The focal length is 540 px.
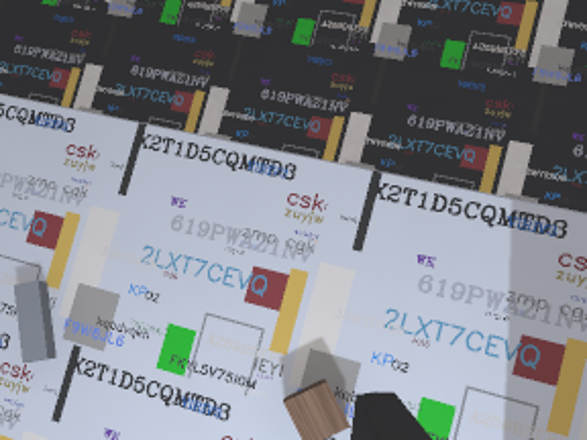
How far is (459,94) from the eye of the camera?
1.431m

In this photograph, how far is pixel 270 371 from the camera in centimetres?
41.9

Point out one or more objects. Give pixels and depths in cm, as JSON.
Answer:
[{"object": "block", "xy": [314, 412], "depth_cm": 38.0}]

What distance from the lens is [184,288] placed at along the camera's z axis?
1.421 feet

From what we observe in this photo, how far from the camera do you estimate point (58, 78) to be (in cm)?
145.5

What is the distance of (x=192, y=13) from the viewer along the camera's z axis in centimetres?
149.0

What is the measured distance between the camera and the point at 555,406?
0.415 m

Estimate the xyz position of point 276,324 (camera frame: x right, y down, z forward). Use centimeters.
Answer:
(-1.6, 8.3, 42.7)

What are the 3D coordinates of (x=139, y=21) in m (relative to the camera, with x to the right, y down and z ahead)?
(-0.429, -0.541, 1.488)

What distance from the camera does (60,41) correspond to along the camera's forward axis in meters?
1.479

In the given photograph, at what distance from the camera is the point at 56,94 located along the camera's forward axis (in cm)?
144.5
